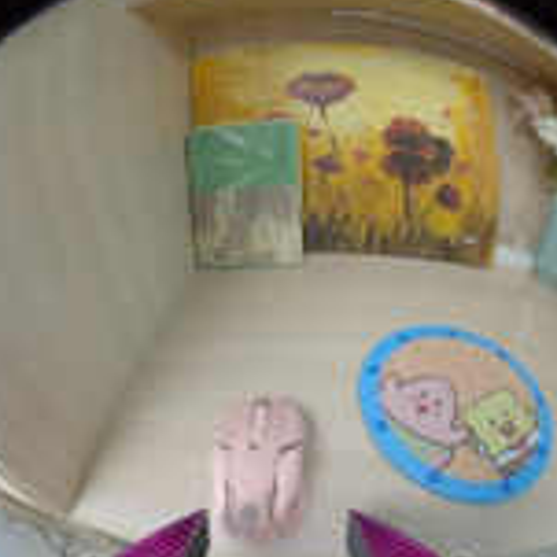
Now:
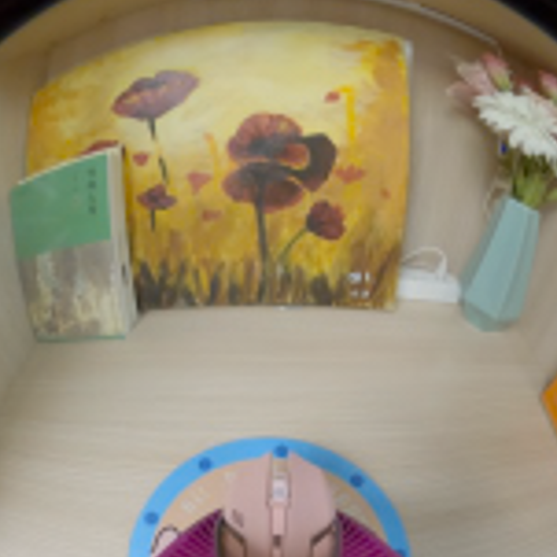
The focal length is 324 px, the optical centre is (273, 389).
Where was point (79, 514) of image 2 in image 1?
[298, 373]
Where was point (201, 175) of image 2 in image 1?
[363, 153]
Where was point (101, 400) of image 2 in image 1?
[295, 302]
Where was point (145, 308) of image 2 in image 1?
[310, 248]
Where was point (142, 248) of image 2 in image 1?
[312, 200]
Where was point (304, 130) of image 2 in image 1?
[432, 133]
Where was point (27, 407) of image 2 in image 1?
[209, 309]
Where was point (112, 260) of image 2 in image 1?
[296, 201]
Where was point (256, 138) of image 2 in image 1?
[401, 134]
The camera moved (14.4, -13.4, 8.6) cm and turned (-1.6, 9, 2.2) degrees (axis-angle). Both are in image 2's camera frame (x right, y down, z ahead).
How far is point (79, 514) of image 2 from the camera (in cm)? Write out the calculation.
Same point in image 1: (298, 373)
Lens distortion: too large to triangulate
Depth by eye ≈ 22.8 cm
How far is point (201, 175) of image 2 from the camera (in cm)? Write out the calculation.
Same point in image 1: (363, 153)
Lens distortion: too large to triangulate
Depth by eye ≈ 29.6 cm
